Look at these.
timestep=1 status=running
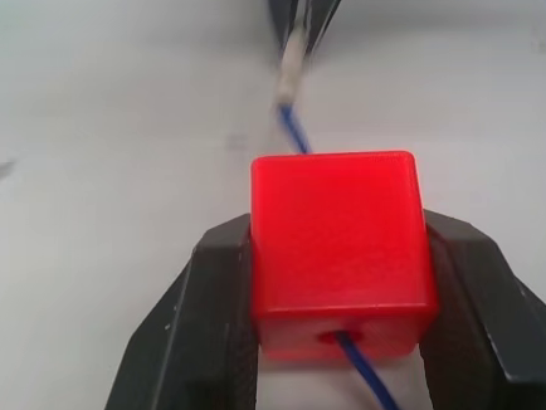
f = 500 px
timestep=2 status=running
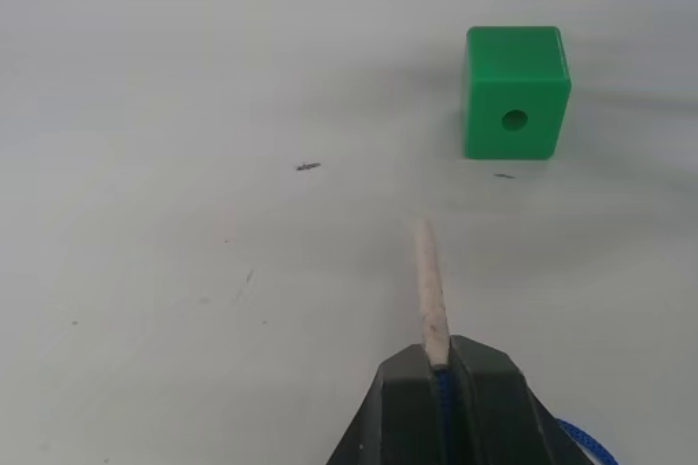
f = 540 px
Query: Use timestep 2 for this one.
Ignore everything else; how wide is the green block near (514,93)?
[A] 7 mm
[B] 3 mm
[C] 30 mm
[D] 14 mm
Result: C
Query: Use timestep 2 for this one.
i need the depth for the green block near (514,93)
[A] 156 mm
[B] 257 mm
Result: A
